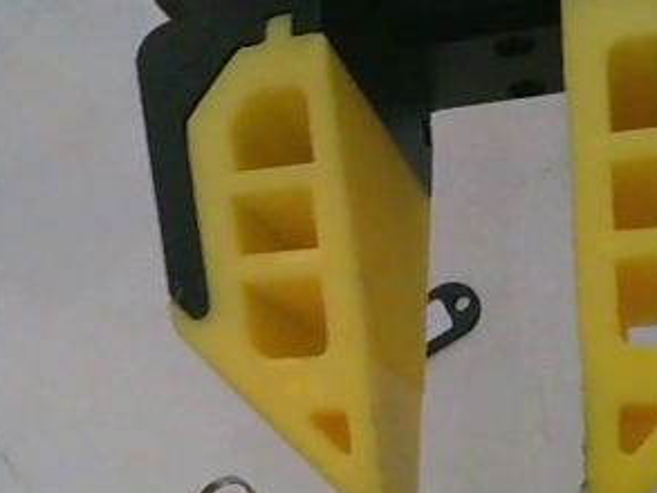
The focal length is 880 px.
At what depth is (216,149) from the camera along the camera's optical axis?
11.4cm

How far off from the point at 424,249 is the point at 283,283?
0.042 metres

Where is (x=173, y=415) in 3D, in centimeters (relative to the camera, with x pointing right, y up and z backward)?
(-6.3, -6.9, -35.6)

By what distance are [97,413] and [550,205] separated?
21.0cm

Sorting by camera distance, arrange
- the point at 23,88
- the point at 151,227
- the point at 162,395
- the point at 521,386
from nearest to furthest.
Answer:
the point at 521,386 → the point at 162,395 → the point at 151,227 → the point at 23,88

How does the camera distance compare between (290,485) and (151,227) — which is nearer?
(290,485)

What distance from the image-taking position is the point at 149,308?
39.3 cm

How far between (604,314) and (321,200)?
0.036 metres

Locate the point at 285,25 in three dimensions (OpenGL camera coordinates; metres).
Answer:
(-0.005, 0.028, -0.113)

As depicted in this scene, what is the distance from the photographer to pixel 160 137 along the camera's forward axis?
0.116 meters

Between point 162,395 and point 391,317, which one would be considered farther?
point 162,395

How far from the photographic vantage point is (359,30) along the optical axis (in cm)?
12.7

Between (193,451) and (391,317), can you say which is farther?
(193,451)

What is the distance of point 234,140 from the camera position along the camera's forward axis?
4.48 inches

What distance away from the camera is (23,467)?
1.273 feet

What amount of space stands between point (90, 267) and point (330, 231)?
33.8 centimetres

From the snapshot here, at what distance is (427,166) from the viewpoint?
0.159 meters

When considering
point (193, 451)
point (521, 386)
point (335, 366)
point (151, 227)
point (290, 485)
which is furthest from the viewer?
point (151, 227)

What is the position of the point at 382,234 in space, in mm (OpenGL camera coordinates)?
(7, 2, -124)

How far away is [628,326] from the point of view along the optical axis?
10.8cm

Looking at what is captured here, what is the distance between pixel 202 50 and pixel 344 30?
19 mm

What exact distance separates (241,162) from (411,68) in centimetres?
4.8

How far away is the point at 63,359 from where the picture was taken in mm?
408
